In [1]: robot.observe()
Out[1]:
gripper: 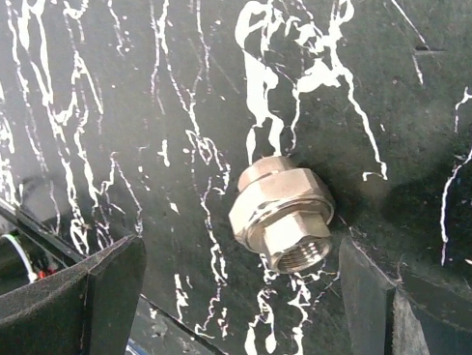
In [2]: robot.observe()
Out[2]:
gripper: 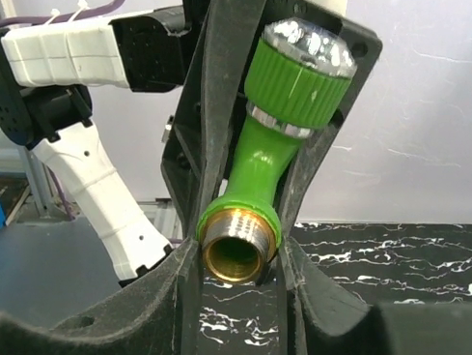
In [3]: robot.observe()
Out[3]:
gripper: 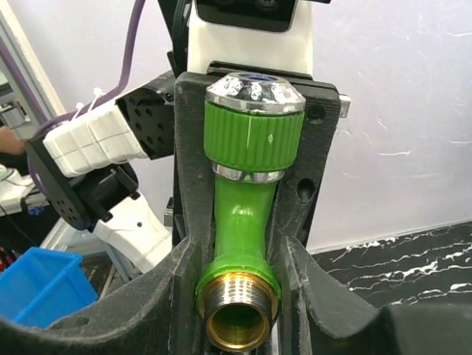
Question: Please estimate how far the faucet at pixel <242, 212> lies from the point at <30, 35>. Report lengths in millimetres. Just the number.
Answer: 661

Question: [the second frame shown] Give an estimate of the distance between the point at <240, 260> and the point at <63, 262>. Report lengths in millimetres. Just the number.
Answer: 663

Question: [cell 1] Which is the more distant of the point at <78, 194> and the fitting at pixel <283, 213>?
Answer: point at <78, 194>

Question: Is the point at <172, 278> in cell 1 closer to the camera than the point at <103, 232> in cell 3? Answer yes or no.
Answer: Yes

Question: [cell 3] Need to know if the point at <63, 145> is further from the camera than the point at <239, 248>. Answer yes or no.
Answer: Yes

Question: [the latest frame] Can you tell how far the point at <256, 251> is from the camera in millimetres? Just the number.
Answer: 149

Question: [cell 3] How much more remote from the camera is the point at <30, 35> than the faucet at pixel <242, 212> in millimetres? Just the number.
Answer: 527

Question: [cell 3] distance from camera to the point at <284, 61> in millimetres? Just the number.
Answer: 198

